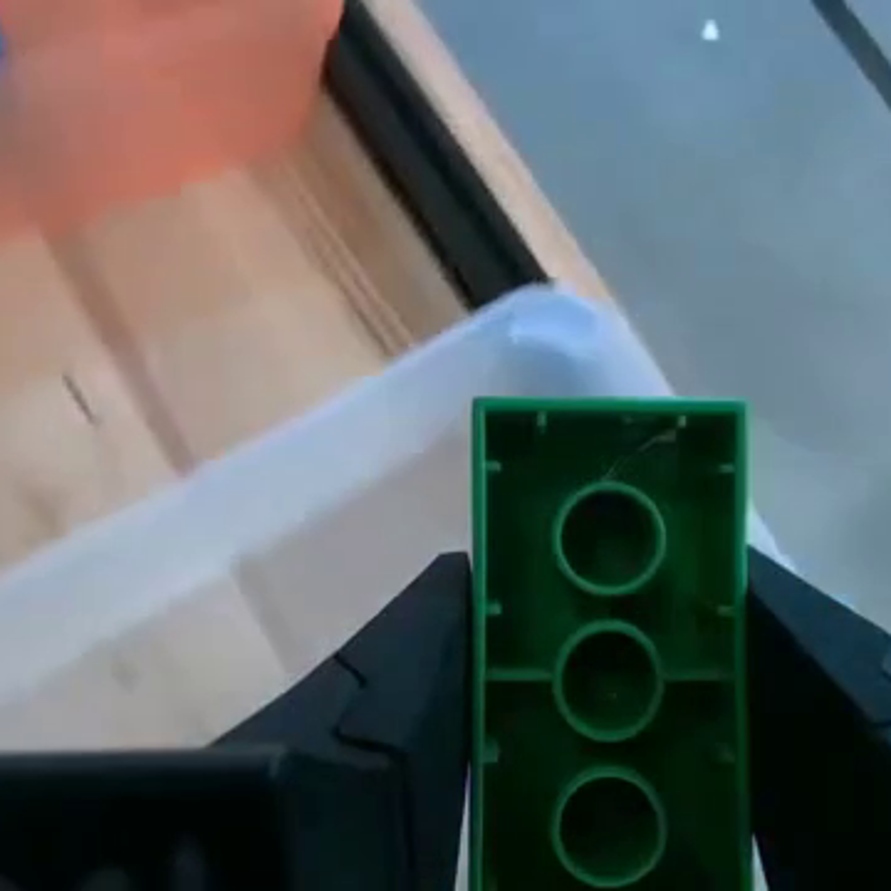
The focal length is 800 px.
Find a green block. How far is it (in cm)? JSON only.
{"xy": [610, 808], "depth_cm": 8.8}
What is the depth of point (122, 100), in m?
0.191
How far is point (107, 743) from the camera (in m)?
0.193
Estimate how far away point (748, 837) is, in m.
0.085
